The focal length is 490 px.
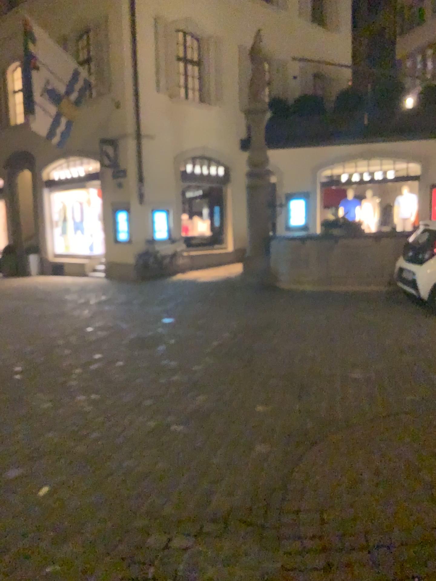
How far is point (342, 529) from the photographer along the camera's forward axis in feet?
7.96

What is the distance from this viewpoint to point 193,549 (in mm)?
2316

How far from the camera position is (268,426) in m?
3.61

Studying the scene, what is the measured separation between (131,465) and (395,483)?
1.57 meters

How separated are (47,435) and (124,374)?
52.8 inches

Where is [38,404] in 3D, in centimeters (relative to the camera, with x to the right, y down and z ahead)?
(-151, 101, 415)

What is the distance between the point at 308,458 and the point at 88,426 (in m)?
1.63

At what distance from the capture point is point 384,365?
4918mm

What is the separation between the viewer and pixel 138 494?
2764mm

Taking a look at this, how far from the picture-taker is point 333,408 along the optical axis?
3.91m

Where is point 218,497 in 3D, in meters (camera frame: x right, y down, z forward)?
(0.01, 1.18, 2.73)

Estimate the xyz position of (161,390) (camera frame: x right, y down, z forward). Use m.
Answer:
(-0.50, 0.95, 4.39)

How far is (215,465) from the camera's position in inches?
121

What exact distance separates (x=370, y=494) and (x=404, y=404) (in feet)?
4.67

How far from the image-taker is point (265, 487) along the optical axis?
110 inches

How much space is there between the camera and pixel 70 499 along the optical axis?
273 centimetres
